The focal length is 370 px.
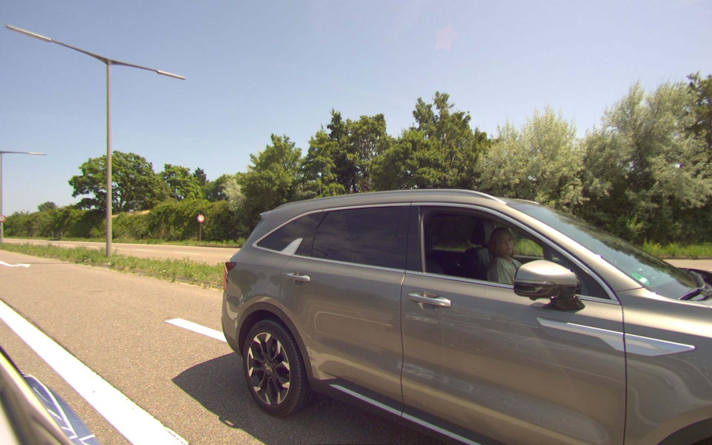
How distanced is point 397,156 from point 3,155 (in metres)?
38.2

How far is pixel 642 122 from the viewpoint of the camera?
19970 millimetres

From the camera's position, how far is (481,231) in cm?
305

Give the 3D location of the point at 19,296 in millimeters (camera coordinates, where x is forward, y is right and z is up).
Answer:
(8686, -7765, -1705)

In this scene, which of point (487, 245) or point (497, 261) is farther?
point (487, 245)

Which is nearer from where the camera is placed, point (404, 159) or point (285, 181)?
point (404, 159)

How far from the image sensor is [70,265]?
16.4 m

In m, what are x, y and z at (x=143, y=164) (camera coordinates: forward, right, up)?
(59.15, -33.04, 8.85)

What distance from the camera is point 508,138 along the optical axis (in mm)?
22658

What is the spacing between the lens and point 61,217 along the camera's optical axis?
2634 inches

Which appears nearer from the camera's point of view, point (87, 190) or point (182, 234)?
point (182, 234)

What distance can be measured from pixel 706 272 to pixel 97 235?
65.1m

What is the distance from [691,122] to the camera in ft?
64.5

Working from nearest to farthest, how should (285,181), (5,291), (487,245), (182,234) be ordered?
(487,245) < (5,291) < (285,181) < (182,234)

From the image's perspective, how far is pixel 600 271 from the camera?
283 cm

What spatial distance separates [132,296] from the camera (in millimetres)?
8327

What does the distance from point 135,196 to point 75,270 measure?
54.2m

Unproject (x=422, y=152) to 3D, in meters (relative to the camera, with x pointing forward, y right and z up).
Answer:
(22.40, 4.38, 4.02)

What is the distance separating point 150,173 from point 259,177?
137 feet

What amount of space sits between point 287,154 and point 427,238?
92.1 ft

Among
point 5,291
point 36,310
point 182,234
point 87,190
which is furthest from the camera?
point 87,190

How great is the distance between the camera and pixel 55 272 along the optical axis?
1376 centimetres

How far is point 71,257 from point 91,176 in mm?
46388
